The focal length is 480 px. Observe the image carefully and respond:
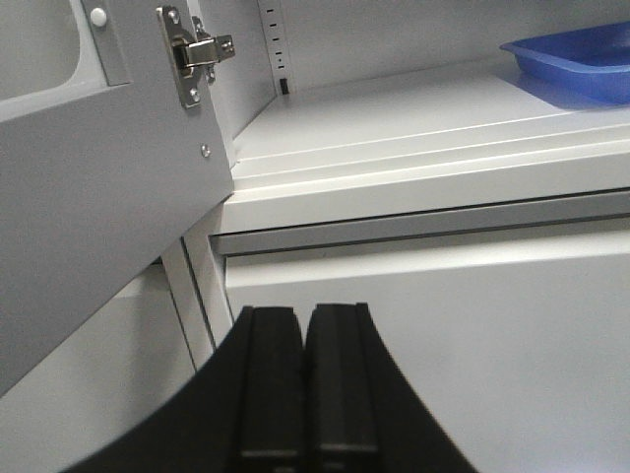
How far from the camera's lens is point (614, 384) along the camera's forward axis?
1.174ft

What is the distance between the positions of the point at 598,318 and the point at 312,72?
529 millimetres

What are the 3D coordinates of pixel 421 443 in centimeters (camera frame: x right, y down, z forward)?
(1.7, 3.3, 7.1)

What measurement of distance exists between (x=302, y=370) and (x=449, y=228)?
265 mm

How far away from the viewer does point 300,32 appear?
2.367 ft

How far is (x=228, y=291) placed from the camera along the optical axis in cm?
37.7

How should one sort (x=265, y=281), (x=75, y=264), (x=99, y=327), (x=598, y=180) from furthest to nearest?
(x=99, y=327) > (x=265, y=281) > (x=598, y=180) > (x=75, y=264)

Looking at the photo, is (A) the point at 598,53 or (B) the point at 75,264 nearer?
(B) the point at 75,264

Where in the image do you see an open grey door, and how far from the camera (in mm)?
[99,176], 227 mm

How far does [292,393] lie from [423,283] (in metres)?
0.279

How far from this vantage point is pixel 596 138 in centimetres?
32.1

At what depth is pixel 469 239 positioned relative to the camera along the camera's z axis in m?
0.348

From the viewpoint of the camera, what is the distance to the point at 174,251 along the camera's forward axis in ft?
1.205

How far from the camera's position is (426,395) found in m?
0.385

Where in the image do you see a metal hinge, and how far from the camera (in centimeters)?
(196,54), 30.6 centimeters

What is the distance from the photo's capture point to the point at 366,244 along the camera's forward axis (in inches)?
14.41

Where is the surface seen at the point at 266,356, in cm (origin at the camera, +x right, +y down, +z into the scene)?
(-0.7, 2.8, 9.6)

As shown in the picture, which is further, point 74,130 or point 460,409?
point 460,409

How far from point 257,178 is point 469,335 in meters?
0.195
